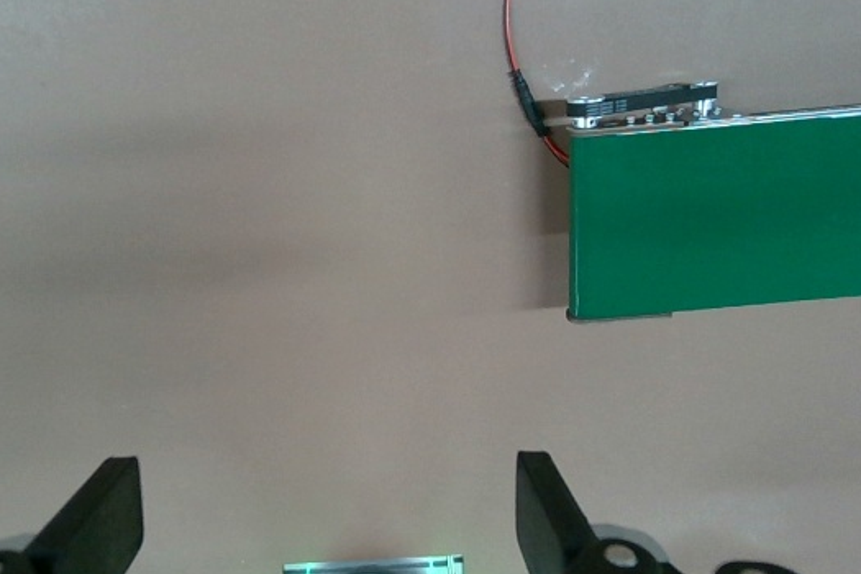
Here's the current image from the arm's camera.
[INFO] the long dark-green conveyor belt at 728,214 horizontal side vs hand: Right.
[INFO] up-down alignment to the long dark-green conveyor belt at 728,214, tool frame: 45 mm up.
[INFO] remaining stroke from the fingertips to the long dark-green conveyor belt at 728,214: 326 mm.
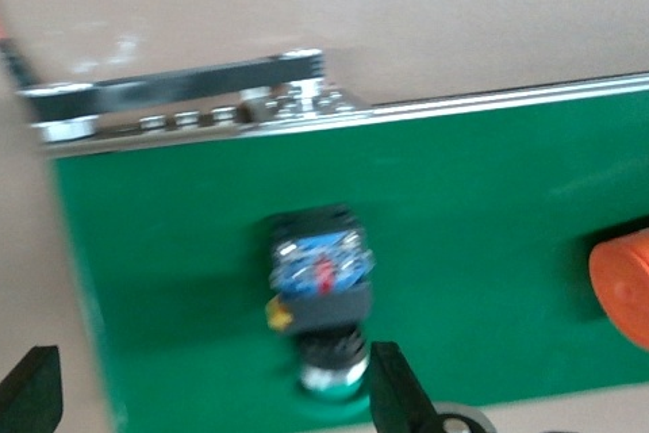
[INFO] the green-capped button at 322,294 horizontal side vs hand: Right.
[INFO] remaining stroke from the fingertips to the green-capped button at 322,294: 52 mm.
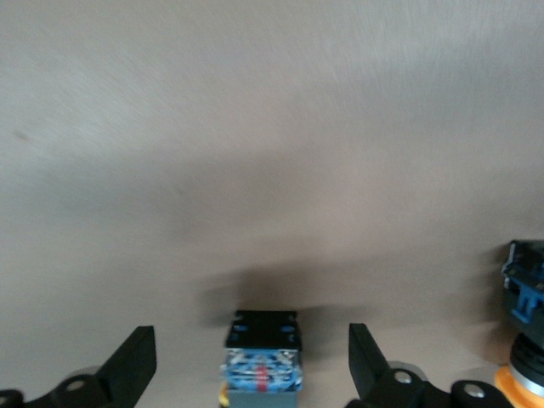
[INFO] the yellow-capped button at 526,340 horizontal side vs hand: Right.
